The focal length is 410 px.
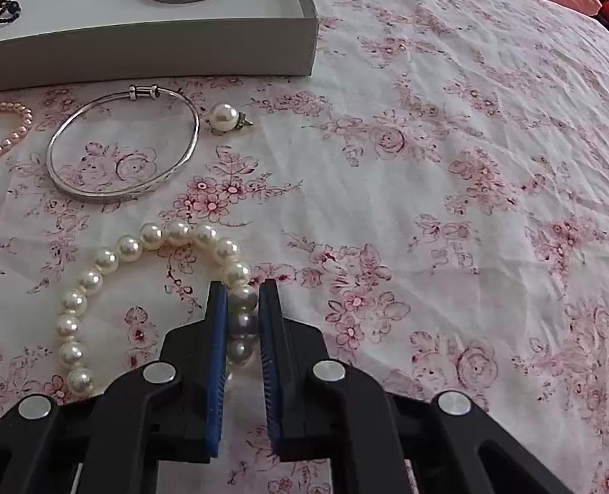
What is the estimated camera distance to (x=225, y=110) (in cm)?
16.4

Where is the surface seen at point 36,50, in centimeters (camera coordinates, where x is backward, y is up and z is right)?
(-15.2, 9.6, -13.2)

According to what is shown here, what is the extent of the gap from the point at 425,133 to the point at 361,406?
15.1cm

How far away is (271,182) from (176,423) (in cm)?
10.9

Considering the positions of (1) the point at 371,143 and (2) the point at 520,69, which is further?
(2) the point at 520,69

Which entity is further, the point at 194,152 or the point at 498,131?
the point at 498,131

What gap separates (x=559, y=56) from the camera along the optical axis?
274 millimetres

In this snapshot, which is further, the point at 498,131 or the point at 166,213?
the point at 498,131

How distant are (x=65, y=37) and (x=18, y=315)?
0.133 metres

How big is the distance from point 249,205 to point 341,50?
12.9cm

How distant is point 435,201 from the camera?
0.536 feet

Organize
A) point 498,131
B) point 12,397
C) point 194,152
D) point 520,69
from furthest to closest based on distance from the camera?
point 520,69
point 498,131
point 194,152
point 12,397

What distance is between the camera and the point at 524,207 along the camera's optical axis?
168mm

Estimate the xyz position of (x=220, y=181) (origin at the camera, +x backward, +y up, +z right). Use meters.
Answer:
(-0.155, 0.025, -0.033)

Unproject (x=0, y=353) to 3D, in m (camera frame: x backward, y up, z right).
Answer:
(-0.104, -0.040, -0.098)

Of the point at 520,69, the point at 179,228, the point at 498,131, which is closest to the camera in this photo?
the point at 179,228

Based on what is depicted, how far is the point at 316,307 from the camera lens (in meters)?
0.132

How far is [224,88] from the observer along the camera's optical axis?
0.611 ft

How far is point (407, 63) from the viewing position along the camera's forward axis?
0.221 meters

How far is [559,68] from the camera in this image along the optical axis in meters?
0.259

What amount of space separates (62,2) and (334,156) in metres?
0.254

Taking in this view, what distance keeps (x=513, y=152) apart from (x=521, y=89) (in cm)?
7.5

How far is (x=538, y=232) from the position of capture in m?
0.162
